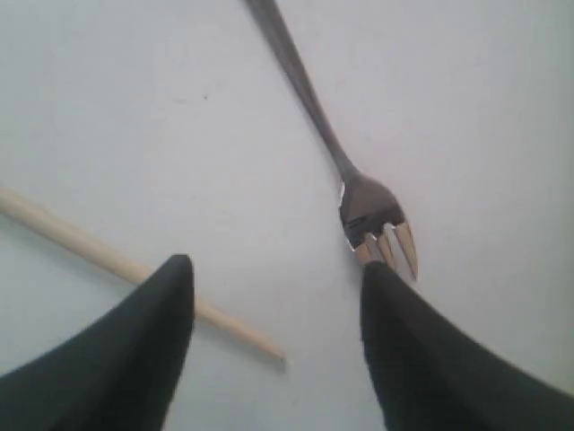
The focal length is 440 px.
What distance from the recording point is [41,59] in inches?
6.11

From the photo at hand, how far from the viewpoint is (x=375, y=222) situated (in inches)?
7.02

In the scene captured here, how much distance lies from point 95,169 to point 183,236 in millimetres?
38

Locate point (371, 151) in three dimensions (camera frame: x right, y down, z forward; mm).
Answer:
(35, -18, 182)

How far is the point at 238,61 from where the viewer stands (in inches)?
6.42

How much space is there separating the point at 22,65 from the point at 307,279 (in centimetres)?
12.6

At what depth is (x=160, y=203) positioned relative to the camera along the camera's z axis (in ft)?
0.54

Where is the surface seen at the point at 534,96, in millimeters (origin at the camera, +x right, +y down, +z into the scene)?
(105, -42, 194)

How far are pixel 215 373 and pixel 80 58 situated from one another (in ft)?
0.42

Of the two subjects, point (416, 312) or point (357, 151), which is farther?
point (357, 151)

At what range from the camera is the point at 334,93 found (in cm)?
17.5

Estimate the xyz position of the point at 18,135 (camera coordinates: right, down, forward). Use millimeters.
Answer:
(-90, -21, 156)

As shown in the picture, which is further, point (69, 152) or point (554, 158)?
point (554, 158)

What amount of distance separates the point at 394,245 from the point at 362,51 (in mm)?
76

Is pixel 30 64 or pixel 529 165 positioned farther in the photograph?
pixel 529 165

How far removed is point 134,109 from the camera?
16.1 cm

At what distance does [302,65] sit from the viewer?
0.547 ft

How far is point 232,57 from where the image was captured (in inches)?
6.41

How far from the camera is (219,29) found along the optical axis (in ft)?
0.53

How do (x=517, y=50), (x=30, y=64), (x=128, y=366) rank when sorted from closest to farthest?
1. (x=128, y=366)
2. (x=30, y=64)
3. (x=517, y=50)

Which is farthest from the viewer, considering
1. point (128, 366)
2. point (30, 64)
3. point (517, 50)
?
point (517, 50)

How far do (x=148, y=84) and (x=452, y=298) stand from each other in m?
0.15

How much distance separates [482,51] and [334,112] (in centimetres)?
6.6
